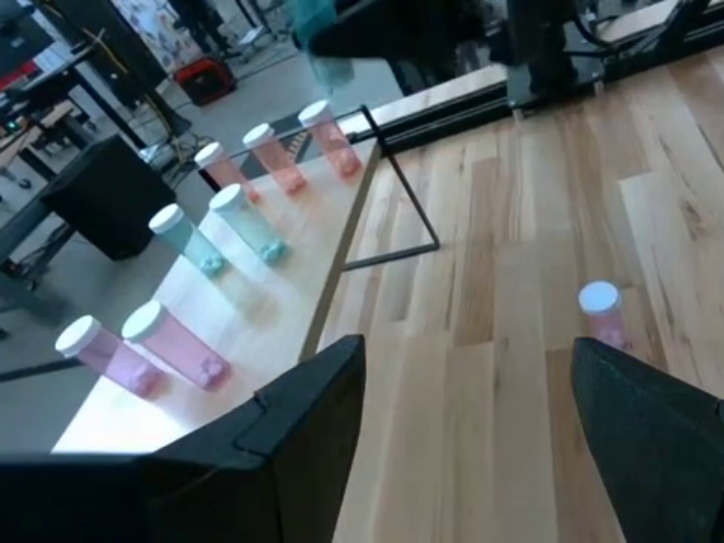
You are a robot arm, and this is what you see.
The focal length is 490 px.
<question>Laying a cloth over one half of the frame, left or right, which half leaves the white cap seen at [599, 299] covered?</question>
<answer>right</answer>
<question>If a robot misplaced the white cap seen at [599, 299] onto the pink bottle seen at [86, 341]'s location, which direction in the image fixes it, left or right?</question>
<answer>right</answer>
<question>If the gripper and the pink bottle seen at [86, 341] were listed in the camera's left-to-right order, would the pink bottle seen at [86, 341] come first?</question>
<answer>yes</answer>
